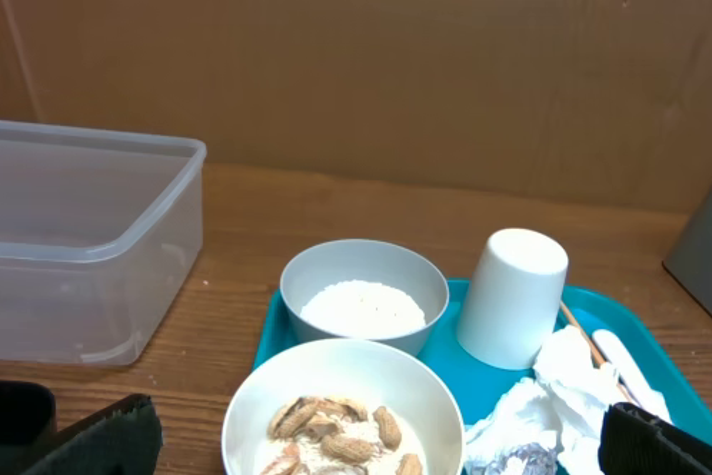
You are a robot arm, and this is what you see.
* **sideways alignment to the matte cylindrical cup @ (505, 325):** Right: 8.6 cm.
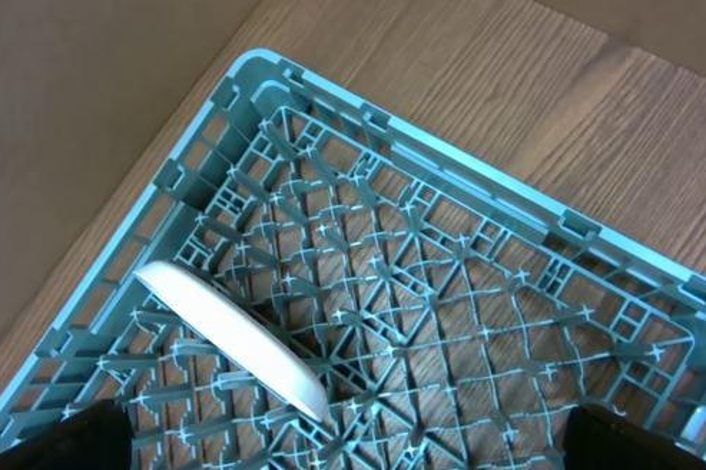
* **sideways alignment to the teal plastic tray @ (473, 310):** Right: 11.7 cm.
